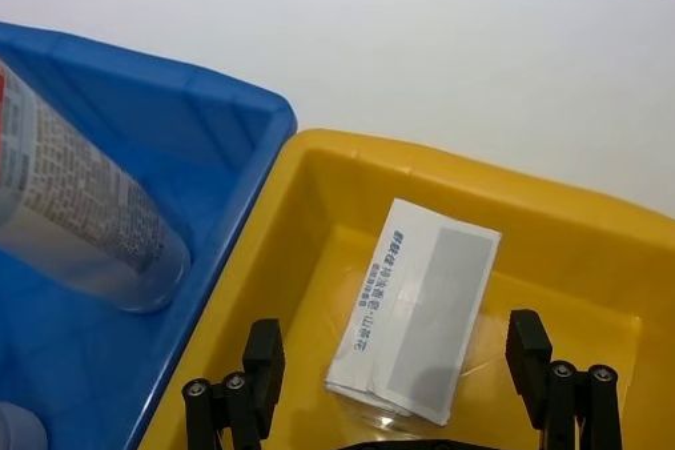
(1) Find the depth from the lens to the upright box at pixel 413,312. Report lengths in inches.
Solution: 5.3
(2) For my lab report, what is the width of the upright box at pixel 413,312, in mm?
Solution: 31
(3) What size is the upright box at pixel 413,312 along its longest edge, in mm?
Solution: 54
